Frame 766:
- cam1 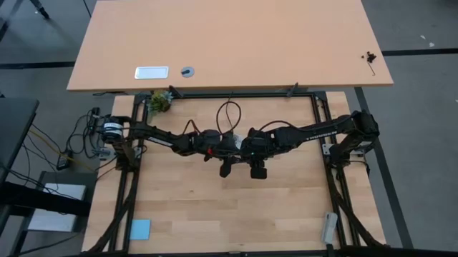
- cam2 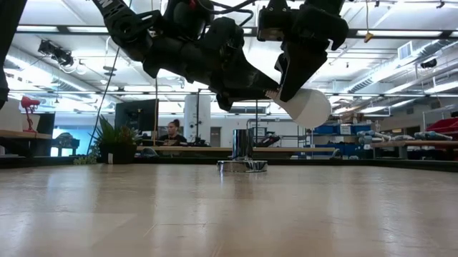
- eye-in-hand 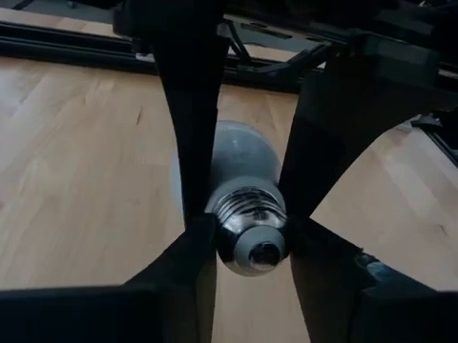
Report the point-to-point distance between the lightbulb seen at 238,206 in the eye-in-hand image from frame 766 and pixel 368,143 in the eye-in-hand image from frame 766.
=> 5.0 centimetres
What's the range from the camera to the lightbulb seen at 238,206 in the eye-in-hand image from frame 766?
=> 10.5 centimetres
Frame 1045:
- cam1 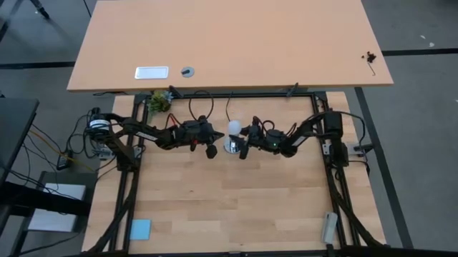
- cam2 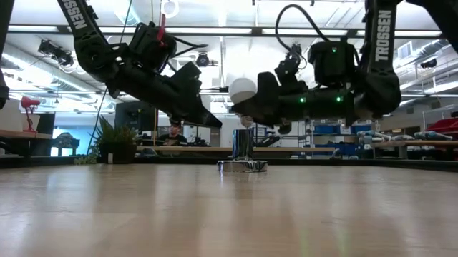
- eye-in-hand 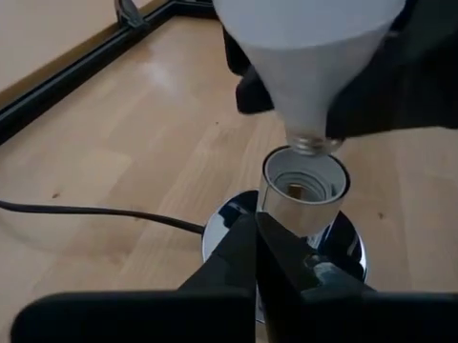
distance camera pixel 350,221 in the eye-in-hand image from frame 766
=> 30.3 centimetres
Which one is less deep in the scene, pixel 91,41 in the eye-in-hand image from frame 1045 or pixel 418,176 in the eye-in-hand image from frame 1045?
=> pixel 418,176 in the eye-in-hand image from frame 1045
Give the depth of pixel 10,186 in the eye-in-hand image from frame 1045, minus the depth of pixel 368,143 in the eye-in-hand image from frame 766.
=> 13.1 centimetres
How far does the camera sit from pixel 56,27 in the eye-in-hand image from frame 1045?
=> 47.4 centimetres
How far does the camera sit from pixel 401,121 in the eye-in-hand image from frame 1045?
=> 11.7 centimetres
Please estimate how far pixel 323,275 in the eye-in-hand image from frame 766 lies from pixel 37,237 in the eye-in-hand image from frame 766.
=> 22.8 centimetres
